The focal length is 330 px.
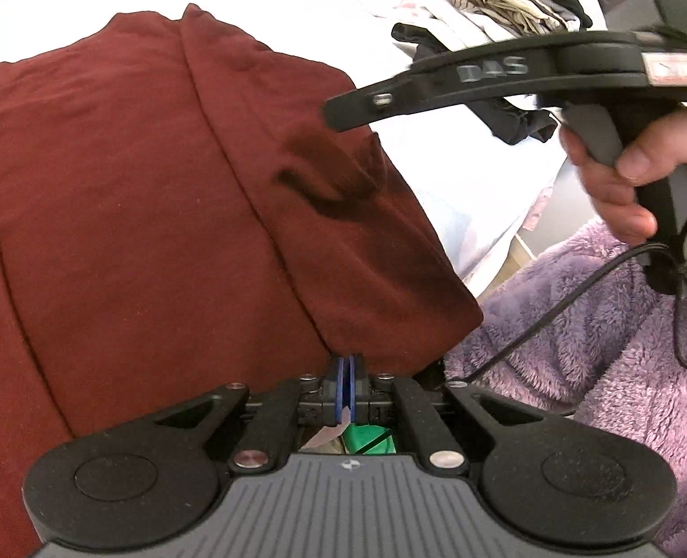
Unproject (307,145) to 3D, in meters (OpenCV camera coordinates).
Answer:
(-0.024, -0.087, 0.205)

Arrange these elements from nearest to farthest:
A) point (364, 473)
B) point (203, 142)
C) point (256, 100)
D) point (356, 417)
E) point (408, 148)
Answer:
point (364, 473) → point (356, 417) → point (203, 142) → point (256, 100) → point (408, 148)

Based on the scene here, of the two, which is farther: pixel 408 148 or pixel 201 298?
pixel 408 148

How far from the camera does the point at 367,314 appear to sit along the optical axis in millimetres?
177

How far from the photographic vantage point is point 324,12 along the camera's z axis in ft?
1.257

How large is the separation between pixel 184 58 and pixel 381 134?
0.600 feet

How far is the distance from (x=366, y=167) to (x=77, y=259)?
0.607 feet

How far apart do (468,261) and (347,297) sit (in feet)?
0.446

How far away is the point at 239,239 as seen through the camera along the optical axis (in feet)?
0.538

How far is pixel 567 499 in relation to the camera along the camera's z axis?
0.121ft

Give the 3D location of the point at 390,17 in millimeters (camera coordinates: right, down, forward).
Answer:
(89, -514, 496)

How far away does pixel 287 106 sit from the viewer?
0.218 metres

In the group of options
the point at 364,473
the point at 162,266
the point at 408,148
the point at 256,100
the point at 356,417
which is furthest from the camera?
the point at 408,148

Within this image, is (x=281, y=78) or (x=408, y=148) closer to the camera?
(x=281, y=78)

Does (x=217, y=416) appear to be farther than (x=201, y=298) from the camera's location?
No

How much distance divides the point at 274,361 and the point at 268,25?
37.1 centimetres

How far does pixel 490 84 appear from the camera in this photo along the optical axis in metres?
0.083

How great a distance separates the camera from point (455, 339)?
196 millimetres

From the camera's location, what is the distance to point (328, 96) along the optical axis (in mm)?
235

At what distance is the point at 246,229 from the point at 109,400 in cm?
10.9

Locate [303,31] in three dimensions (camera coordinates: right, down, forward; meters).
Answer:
(-0.050, -0.300, 0.318)

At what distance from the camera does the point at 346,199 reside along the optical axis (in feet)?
0.652

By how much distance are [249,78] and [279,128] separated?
0.208ft
